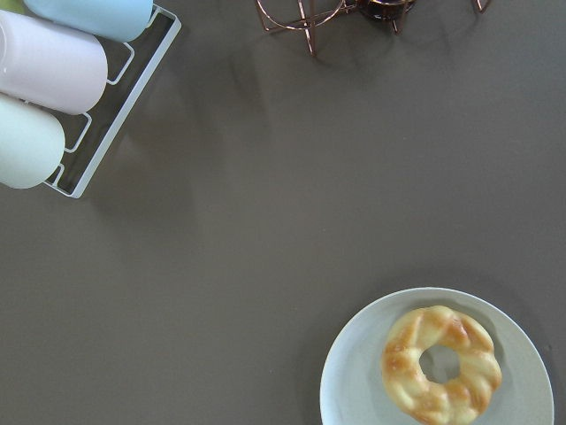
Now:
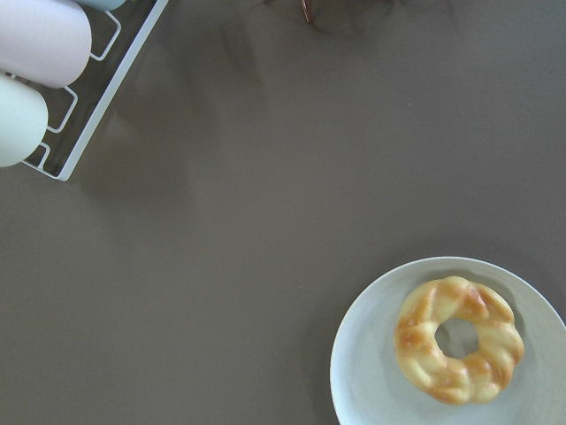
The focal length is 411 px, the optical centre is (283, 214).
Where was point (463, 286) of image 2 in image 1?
[447, 315]
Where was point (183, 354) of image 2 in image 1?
[183, 366]
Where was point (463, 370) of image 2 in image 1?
[444, 395]
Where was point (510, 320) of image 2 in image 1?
[490, 350]
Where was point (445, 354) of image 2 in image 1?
[428, 378]
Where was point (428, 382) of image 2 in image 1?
[411, 404]
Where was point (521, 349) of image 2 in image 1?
[499, 377]
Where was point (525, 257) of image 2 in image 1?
[508, 289]
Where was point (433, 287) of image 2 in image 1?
[419, 315]
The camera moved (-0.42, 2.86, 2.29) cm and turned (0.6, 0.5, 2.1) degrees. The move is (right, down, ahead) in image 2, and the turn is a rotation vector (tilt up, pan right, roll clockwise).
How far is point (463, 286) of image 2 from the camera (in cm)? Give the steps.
Match in image 1: (447, 315)
Lens distortion: small
With the camera's turn undone = (447, 315) rotated by (-0.6, -0.5, -2.1) degrees = (447, 313)
Shift in y = 313 - 286 = 27 px
Pixels from centre = 313 - 214 = 99 px
Depth = (focal length * move down - pixels from centre * move ahead) / shift = (411 * 2.86 - 99 * 2.29) / 27 = (1175.46 - 226.71) / 27 = 948.75 / 27 = 35.1 cm
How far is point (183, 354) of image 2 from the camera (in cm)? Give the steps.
Match in image 1: (183, 366)
Lens distortion: small
With the camera's turn undone = (183, 366) rotated by (-0.6, -0.5, -2.1) degrees = (185, 375)
Shift in y = 375 - 354 = 21 px
Pixels from centre = 375 - 214 = 161 px
Depth = (focal length * move down - pixels from centre * move ahead) / shift = (411 * 2.86 - 161 * 2.29) / 21 = (1175.46 - 368.69) / 21 = 806.77 / 21 = 38.4 cm
